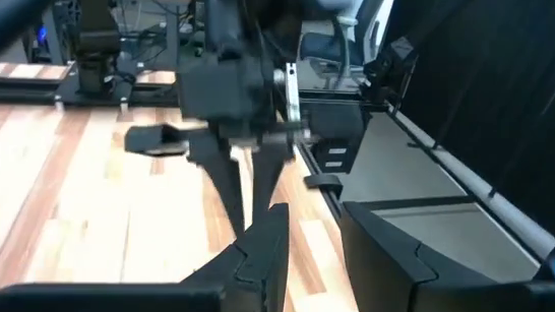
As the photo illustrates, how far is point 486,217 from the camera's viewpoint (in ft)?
6.191

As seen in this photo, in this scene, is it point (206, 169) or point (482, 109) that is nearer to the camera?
point (206, 169)

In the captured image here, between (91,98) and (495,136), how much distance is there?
217.2cm

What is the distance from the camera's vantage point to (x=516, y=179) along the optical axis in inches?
74.06

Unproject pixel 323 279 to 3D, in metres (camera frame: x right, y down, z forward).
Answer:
(0.055, 0.146, 0.383)

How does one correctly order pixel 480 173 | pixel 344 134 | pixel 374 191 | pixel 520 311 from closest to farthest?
pixel 520 311 < pixel 344 134 < pixel 374 191 < pixel 480 173

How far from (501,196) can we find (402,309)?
236.7cm

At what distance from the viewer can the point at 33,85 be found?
2.050 feet

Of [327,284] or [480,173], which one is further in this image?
[480,173]

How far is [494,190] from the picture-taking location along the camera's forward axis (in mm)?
2019

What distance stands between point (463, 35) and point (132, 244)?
7.799ft

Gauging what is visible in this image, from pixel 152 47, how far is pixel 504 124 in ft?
8.344

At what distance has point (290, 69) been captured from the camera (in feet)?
2.193

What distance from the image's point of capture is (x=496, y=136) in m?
1.973

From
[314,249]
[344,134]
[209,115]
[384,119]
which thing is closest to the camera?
[209,115]

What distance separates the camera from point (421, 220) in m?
1.793

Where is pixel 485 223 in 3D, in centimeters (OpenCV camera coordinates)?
(120.5, 38.9, 185.0)

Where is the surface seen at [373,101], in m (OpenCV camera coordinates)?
(0.231, -0.131, 0.784)

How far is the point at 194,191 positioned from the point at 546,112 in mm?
1996

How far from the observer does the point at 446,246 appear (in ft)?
5.407

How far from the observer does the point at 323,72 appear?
2.247 m

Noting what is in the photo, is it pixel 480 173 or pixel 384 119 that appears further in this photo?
pixel 384 119

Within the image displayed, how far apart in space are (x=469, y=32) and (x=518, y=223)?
1.214m
